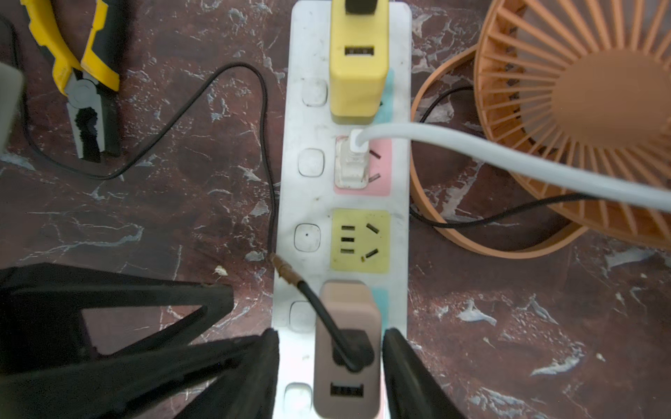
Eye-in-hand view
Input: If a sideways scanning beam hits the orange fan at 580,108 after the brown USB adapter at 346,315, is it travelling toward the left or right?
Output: Right.
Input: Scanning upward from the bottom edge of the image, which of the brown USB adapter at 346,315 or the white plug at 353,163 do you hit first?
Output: The brown USB adapter.
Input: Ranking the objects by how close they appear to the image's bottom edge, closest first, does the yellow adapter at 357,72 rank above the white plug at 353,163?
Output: No.
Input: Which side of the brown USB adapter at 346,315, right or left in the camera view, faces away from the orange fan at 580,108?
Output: Left.
